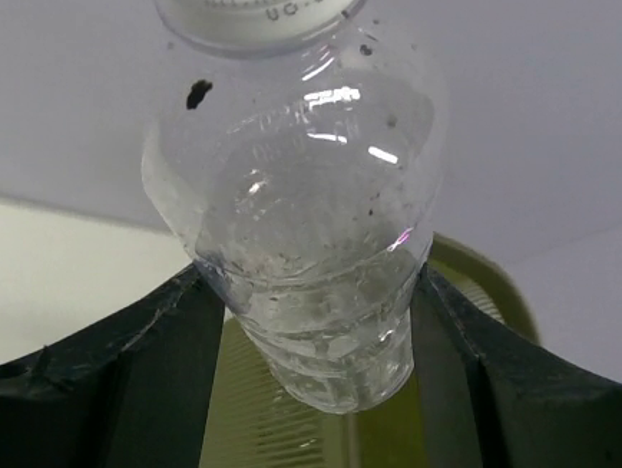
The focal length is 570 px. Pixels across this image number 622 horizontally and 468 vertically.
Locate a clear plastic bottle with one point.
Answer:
(298, 204)

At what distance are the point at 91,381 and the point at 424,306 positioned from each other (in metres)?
0.082

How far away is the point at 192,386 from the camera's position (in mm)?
132

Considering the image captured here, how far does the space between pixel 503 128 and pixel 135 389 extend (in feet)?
1.543

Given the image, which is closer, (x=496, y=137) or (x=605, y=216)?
(x=496, y=137)

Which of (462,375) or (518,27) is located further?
(518,27)

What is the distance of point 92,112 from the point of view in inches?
16.87

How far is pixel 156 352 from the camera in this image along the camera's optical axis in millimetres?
108

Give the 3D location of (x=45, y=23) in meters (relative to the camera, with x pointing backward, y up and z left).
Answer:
(-0.340, 0.126, 0.160)

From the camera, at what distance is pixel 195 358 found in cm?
13.5

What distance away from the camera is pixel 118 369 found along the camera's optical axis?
0.089m

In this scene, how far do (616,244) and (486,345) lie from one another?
0.781 metres

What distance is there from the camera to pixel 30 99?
408 mm

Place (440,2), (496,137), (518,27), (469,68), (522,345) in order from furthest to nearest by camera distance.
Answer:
(496,137) → (469,68) → (518,27) → (440,2) → (522,345)

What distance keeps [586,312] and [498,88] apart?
1.570 feet

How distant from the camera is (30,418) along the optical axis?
6.7cm

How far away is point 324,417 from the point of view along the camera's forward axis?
0.332 m

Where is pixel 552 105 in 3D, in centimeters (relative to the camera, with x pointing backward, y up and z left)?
(-47.4, 11.2, -21.0)
